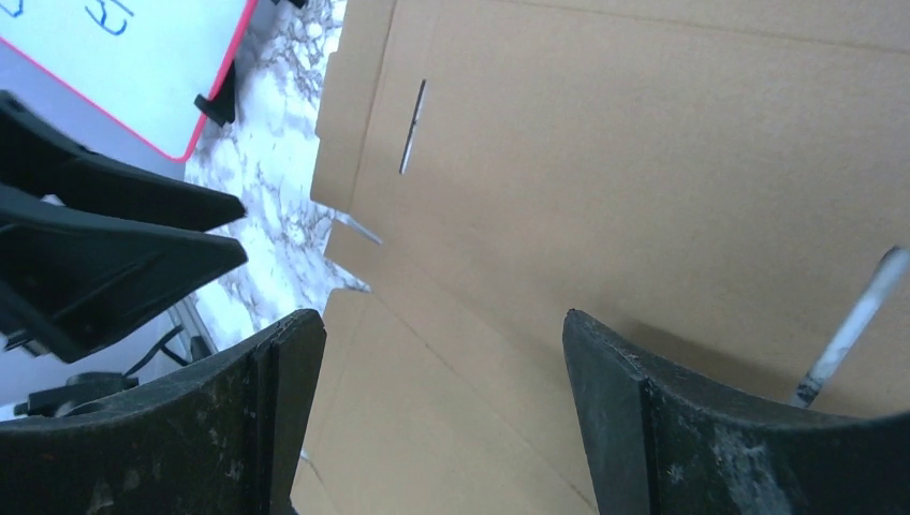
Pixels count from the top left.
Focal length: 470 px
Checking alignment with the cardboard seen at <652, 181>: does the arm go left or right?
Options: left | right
right
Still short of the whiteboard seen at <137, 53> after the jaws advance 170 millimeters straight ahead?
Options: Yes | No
Yes
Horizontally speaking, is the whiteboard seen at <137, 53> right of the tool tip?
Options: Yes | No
No
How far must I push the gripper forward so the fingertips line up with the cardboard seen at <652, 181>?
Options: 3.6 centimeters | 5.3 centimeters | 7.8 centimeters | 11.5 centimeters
3.6 centimeters
